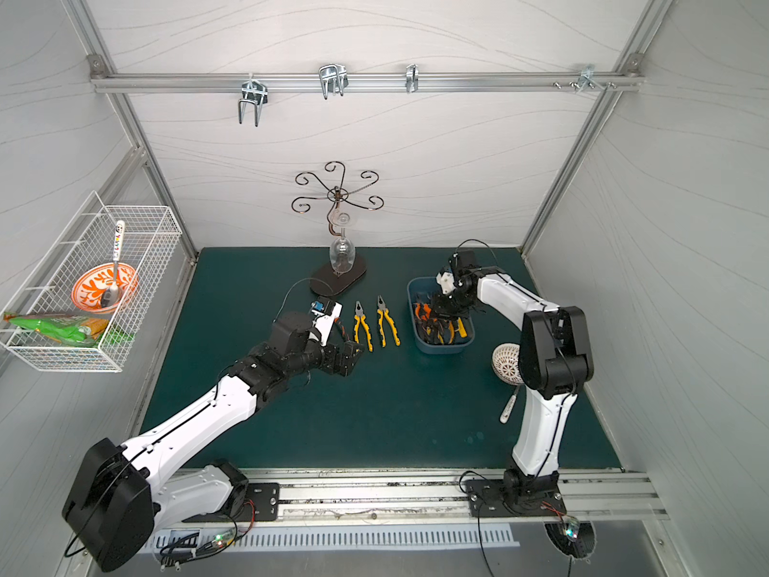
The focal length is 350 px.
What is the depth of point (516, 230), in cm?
122.8
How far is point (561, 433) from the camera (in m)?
0.612
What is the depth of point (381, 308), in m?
1.071
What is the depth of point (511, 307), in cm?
64.5
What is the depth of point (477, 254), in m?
0.842
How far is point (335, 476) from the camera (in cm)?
80.3
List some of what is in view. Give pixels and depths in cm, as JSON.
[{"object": "large yellow black pliers", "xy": [382, 311], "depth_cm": 106.2}, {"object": "dark oval stand base", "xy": [323, 281], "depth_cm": 112.6}, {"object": "clear wine glass", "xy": [342, 254], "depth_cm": 99.4}]
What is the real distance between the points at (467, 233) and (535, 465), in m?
0.782
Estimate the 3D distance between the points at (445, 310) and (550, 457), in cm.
38.6
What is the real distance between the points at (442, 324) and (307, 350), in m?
0.482
